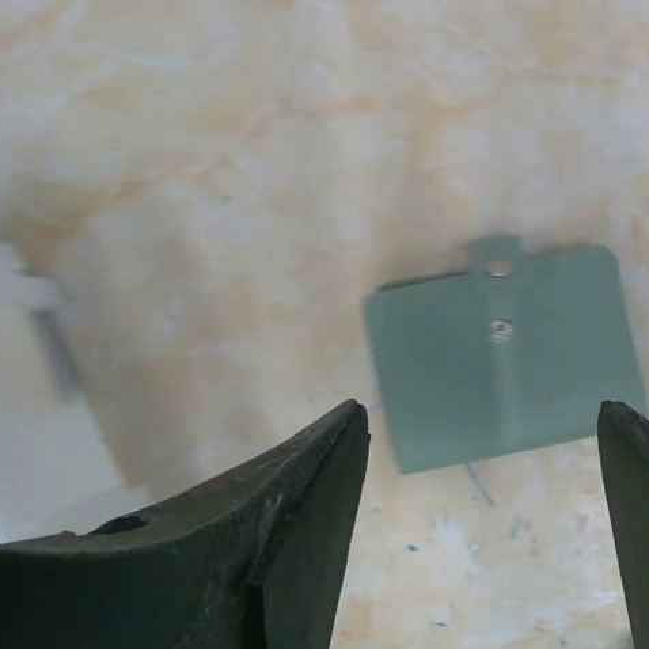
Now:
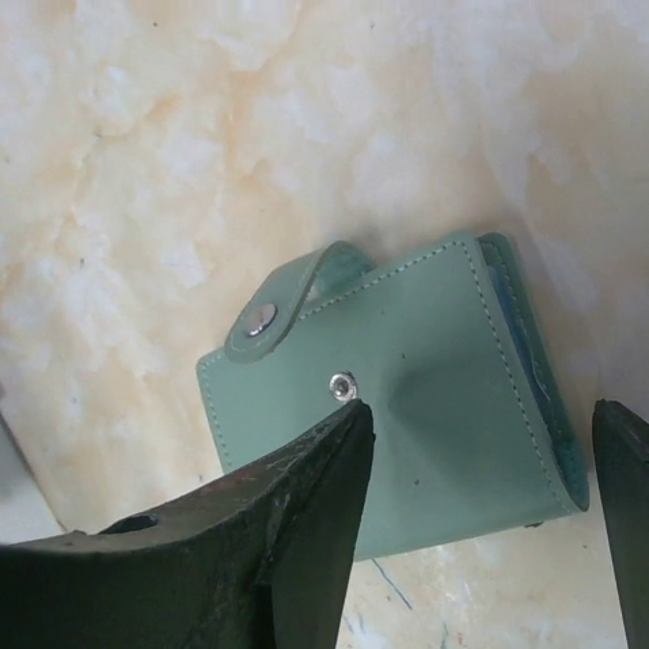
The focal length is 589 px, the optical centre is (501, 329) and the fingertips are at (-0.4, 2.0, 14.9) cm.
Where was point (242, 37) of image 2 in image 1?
[445, 82]
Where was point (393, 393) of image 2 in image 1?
[537, 339]
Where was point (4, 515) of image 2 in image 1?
[66, 416]
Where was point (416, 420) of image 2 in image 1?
[551, 358]
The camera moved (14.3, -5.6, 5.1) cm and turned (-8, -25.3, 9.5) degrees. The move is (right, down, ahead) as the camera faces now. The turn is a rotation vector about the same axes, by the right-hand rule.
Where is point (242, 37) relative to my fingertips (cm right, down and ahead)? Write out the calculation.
Same point in image 1: (445, 82)
Lens distortion: small
With the camera's turn undone = (445, 82) rotated by (8, 25.3, -9.5) degrees = (665, -44)
Parallax in x = 665 - 242 = 423 px
Pixels from centre = 665 - 501 = 164 px
Depth = (focal length * move right - pixels from centre * move ahead) / parallax = (589 * 14.3 - 164 * 5.1) / 423 = (8422.7 - 836.4) / 423 = 7586.3 / 423 = 17.9 cm
Right of the camera ~ -8.0 cm
Down from the camera ~ -9.0 cm
Offset = (right, down, depth) - fingertips = (-8.0, -9.0, 17.9) - (-0.4, 2.0, 14.9) = (-7.6, -11.0, 3.0) cm
Would the fingertips close on that exact spot? no
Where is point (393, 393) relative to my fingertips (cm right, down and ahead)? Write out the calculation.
Same point in image 1: (537, 339)
Lens distortion: small
With the camera's turn undone = (537, 339) rotated by (8, 25.3, -9.5) degrees = (819, 220)
Parallax in x = 819 - 393 = 426 px
Pixels from centre = 819 - 501 = 318 px
Depth = (focal length * move right - pixels from centre * move ahead) / parallax = (589 * 14.3 - 318 * 5.1) / 426 = (8422.7 - 1621.8) / 426 = 6800.9 / 426 = 16.0 cm
Right of the camera = (x - centre x) * depth / focal length = (393 - 501) * 16.0 / 589 = -2.9 cm
Down from the camera = (y - centre y) * depth / focal length = (393 - 329) * 16.0 / 589 = 1.7 cm
Offset = (right, down, depth) - fingertips = (-2.9, 1.7, 16.0) - (-0.4, 2.0, 14.9) = (-2.5, -0.3, 1.1) cm
Would the fingertips close on that exact spot? maybe
